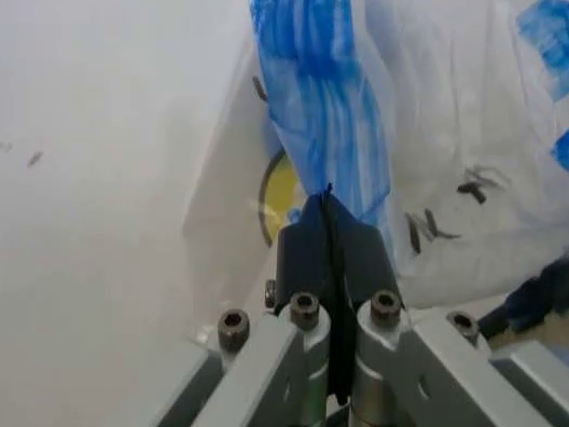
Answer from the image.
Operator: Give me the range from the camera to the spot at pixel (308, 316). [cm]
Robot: 8.9 cm
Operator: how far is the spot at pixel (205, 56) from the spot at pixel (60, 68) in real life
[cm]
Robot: 10.1 cm
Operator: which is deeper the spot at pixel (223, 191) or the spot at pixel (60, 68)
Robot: The spot at pixel (223, 191)
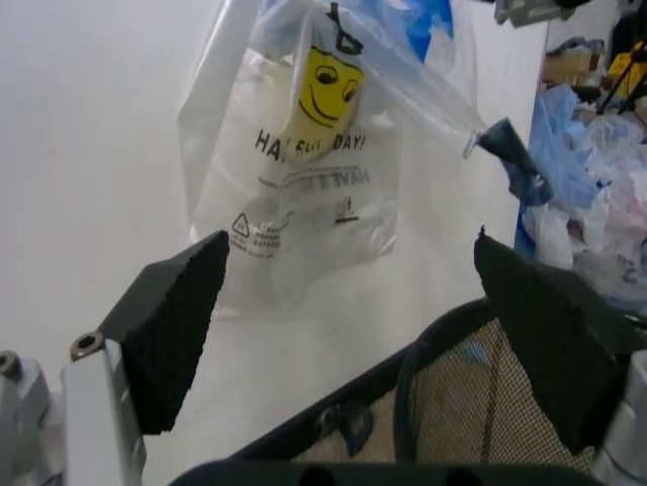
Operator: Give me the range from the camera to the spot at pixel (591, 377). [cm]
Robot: 7.5 cm
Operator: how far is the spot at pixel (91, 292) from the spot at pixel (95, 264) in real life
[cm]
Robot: 2.0 cm
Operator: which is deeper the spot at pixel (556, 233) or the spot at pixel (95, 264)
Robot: The spot at pixel (556, 233)
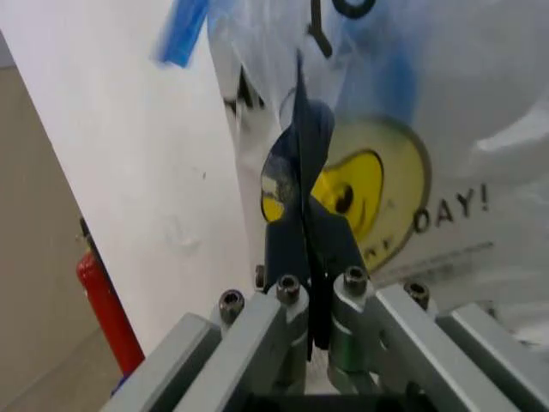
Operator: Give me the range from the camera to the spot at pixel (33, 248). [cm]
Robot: 166.7 cm
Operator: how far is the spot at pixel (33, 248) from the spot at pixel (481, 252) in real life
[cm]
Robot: 216.6 cm
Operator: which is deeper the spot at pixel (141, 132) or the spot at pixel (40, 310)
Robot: The spot at pixel (40, 310)
